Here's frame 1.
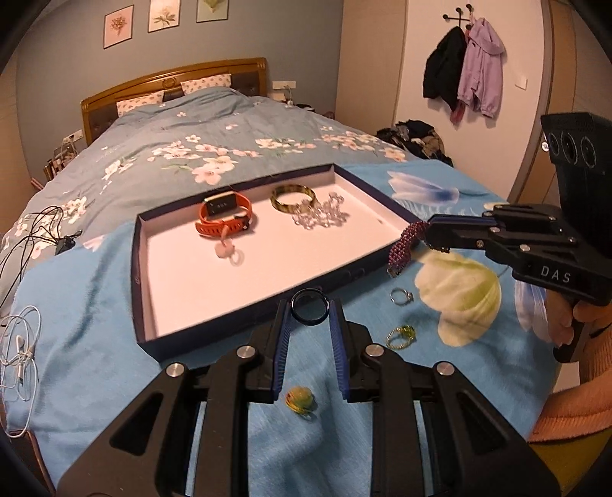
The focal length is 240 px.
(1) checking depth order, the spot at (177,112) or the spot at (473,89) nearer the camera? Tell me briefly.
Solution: Closer: the spot at (473,89)
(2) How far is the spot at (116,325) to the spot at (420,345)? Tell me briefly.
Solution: Approximately 270 mm.
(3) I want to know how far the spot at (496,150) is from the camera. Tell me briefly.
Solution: Estimated at 1077 mm.
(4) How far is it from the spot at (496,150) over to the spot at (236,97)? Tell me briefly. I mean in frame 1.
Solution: About 1903 mm, straight-line.
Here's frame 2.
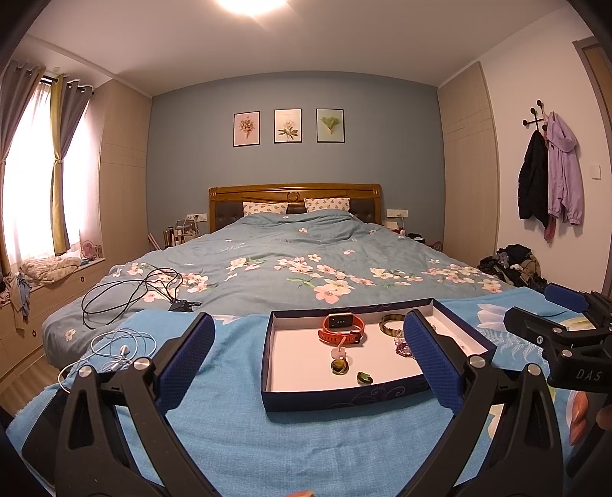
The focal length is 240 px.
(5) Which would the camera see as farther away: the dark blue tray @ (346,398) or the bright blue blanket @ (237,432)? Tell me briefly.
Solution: The farther one is the dark blue tray.
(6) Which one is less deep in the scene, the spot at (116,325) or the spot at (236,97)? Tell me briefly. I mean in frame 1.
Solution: The spot at (116,325) is nearer.
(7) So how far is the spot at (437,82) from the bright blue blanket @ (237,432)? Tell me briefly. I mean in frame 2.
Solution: Roughly 3282 mm.
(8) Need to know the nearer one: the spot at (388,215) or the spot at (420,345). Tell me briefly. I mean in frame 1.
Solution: Closer: the spot at (420,345)
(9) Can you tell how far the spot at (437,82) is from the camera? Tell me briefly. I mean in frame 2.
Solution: It's roughly 2015 mm from the lens.
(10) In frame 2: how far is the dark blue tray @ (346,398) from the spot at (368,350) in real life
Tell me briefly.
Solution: Around 114 mm.
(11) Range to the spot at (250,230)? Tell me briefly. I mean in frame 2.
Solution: It's 1806 mm away.
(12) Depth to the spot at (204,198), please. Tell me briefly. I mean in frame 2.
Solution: 2394 mm, roughly.
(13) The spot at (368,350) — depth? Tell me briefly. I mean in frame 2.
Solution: It's about 304 mm away.
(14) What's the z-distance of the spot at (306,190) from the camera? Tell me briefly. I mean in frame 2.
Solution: 2317 mm from the camera.
